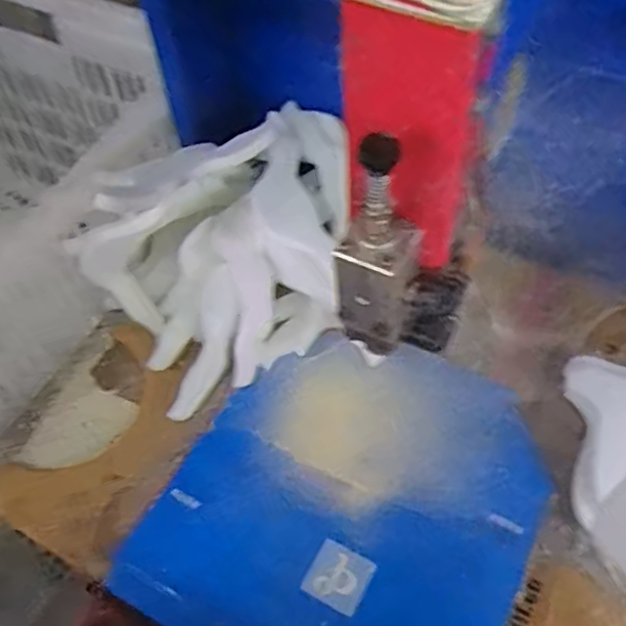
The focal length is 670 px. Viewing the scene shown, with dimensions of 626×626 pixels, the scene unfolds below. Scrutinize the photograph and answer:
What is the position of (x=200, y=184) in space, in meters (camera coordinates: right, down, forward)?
(-0.105, -0.121, 0.629)

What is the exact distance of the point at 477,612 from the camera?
51.7 cm

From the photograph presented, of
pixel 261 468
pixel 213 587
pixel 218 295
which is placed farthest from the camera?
pixel 218 295

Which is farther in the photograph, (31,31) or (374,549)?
(31,31)

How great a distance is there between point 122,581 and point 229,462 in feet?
0.424

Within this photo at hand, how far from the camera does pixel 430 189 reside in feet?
1.039

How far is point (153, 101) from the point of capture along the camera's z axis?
680 millimetres

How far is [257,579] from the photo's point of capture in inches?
21.34

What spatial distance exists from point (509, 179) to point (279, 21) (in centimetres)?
27.7

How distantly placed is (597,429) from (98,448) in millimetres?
447

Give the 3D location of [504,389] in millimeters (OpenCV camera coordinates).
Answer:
(179, 71, 625)

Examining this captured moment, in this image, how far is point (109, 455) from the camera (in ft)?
2.027

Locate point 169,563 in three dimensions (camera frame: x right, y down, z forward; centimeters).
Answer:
(-11.9, 20.8, 55.5)

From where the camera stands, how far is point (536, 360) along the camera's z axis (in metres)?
0.640

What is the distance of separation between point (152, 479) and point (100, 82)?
20.72 inches

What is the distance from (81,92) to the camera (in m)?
0.863

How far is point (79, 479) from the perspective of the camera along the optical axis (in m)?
0.606

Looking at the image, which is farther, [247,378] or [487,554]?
[247,378]

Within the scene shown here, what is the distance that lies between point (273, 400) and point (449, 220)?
34.2 centimetres

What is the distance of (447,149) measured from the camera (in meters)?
0.302

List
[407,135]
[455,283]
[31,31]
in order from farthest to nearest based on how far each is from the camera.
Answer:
[31,31] > [455,283] > [407,135]

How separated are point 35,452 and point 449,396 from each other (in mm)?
391
